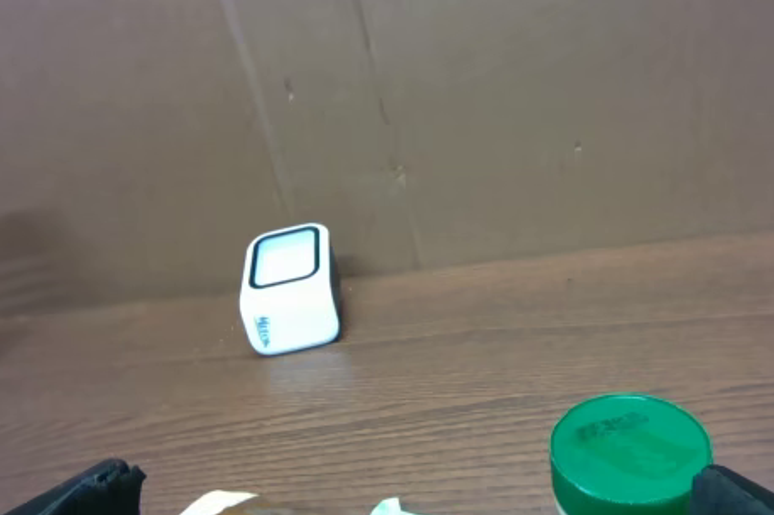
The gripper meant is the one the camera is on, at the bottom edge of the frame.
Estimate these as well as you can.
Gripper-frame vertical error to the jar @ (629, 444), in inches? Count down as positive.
3.2

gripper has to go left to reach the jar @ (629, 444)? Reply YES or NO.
NO.

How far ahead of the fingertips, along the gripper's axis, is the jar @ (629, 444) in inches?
4.3

